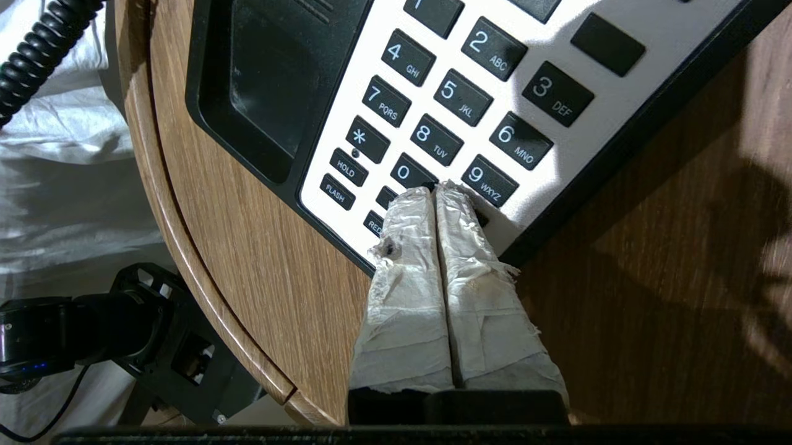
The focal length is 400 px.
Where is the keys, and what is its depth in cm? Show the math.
Position in the image: (461, 99)
Edges: (441, 82), (484, 113)
Span in the image = √((484 − 441)² + (113 − 82)²) = 53 px
Physical span ≈ 1.5 cm
Depth = focal length × physical span ÷ span in the image = 400 × 1.5 ÷ 53 = 11.3 cm
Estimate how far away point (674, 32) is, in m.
0.09
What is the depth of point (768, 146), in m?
0.12
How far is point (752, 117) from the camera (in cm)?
11.7
